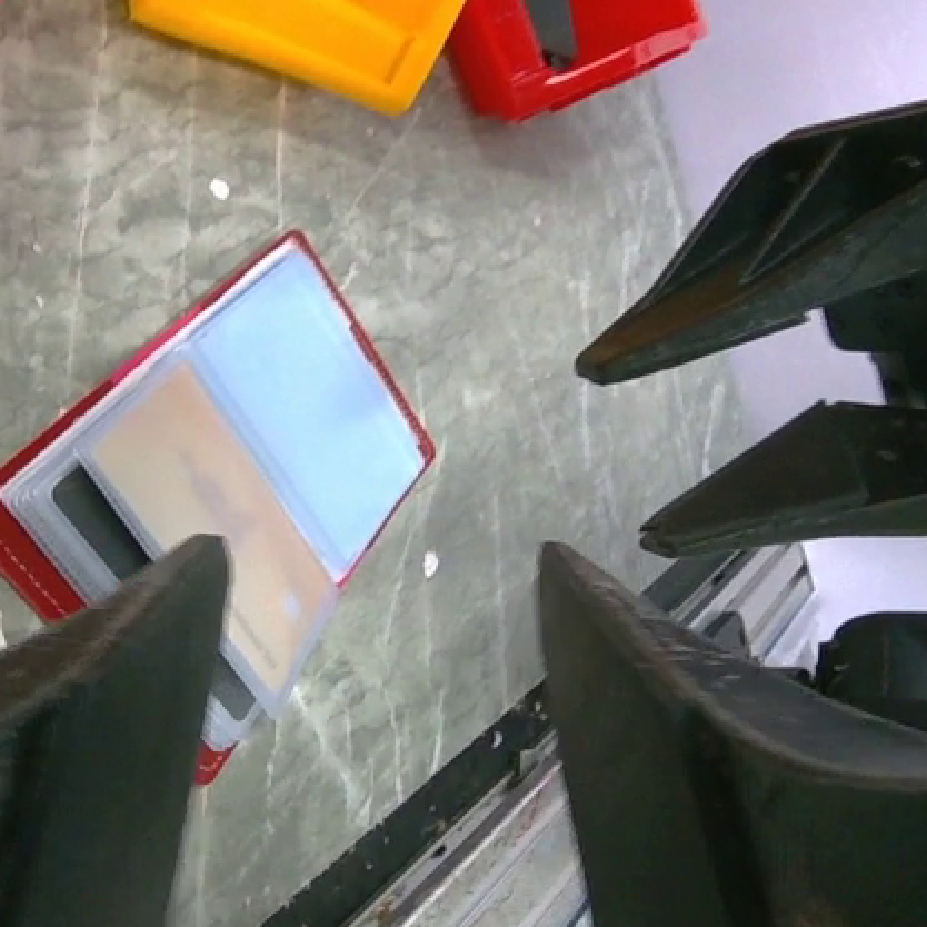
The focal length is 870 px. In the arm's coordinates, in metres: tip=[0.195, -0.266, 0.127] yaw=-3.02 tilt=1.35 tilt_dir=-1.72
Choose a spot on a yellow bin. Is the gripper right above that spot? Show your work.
Yellow bin: at (363, 32)
Going straight down, the gripper lands at: (48, 627)
Error right in the picture ≈ 0.056 m
Error up in the picture ≈ 0.207 m
Picture right, in the arm's axes = (cos(yaw), sin(yaw)) = (cos(-3.02), sin(-3.02)) = (-0.993, -0.121)
Picture up, in the arm's axes = (-sin(yaw), cos(yaw)) = (0.121, -0.993)
Move = error right × picture right + error up × picture up = 0.056 × (-0.993, -0.121) + 0.207 × (0.121, -0.993) = (-0.031, -0.212) m
Goal = tip + move = (0.195, -0.266) + (-0.031, -0.212) = (0.164, -0.478) m
Distance to move = √((-0.031)² + (-0.212)²) = 0.214 m
Lined up (within 0.02 m)? 0.214 ≥ 0.02, so no
